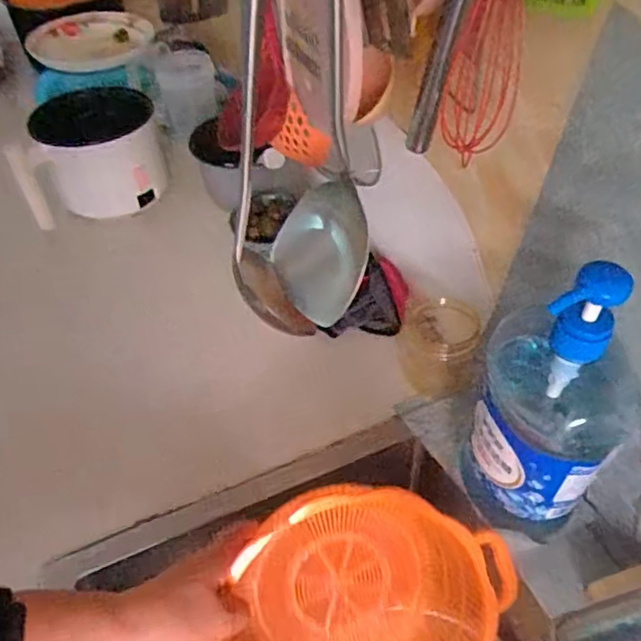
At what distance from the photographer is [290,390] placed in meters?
1.23

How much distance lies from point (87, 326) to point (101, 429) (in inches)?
9.86

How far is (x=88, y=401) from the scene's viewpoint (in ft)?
4.17

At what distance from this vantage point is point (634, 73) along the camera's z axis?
36.1 centimetres

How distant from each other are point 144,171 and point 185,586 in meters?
0.59

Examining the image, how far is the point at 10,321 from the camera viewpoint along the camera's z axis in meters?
1.19

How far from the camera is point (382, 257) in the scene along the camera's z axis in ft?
2.30

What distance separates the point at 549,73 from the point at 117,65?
709mm

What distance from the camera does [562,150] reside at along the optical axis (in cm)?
42.7

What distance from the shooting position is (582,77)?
38.9cm

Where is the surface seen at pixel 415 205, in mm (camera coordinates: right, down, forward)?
(98, -118, 619)

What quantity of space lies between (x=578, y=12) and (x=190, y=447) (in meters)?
1.12

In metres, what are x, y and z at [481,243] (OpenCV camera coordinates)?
(0.145, -0.069, 0.534)

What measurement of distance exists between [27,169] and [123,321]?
396 millimetres

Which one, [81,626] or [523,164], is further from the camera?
[523,164]

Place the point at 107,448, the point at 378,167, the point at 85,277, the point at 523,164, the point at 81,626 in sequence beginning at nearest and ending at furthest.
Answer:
the point at 81,626 → the point at 523,164 → the point at 378,167 → the point at 85,277 → the point at 107,448

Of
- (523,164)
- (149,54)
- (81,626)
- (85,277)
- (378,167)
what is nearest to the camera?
(81,626)

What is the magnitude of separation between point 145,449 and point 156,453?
0.089 ft

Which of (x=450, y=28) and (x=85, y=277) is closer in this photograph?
(x=450, y=28)

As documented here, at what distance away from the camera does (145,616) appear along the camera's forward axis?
0.37 meters

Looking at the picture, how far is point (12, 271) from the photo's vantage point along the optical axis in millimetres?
1114

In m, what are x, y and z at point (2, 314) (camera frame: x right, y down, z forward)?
(-0.623, -0.011, 1.180)

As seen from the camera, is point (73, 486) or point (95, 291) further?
point (73, 486)
